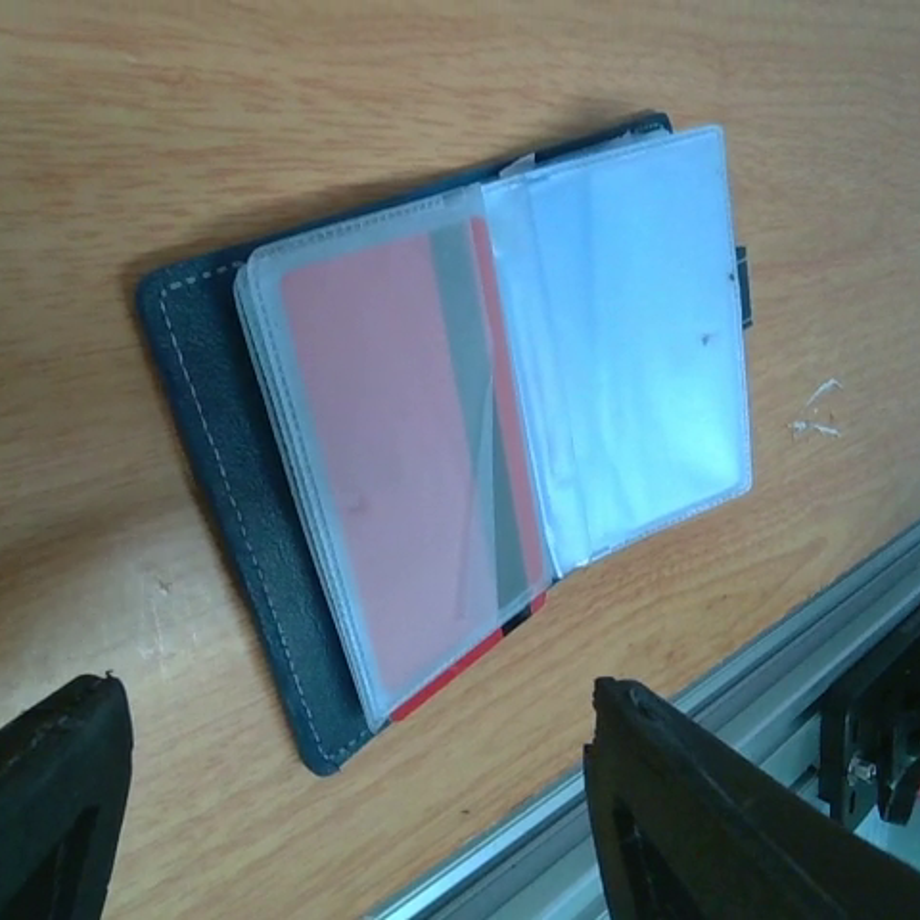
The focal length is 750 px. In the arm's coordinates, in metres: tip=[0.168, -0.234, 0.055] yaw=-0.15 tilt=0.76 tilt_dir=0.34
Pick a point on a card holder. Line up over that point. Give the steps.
Card holder: at (186, 301)
Going straight down, the gripper lands at: (183, 619)
Error right in the picture ≈ -0.001 m
Error up in the picture ≈ 0.054 m
Picture right, in the arm's axes = (cos(yaw), sin(yaw)) = (cos(-0.15), sin(-0.15)) = (0.989, -0.149)
Picture up, in the arm's axes = (-sin(yaw), cos(yaw)) = (0.149, 0.989)
Move = error right × picture right + error up × picture up = -0.001 × (0.989, -0.149) + 0.054 × (0.149, 0.989) = (0.007, 0.054) m
New position = tip + move = (0.168, -0.234) + (0.007, 0.054) = (0.175, -0.180) m
Length of the move = √(0.007² + 0.054²) = 0.054 m
Lined up to begin with (within 0.02 m)? 0.054 ≥ 0.02, so no
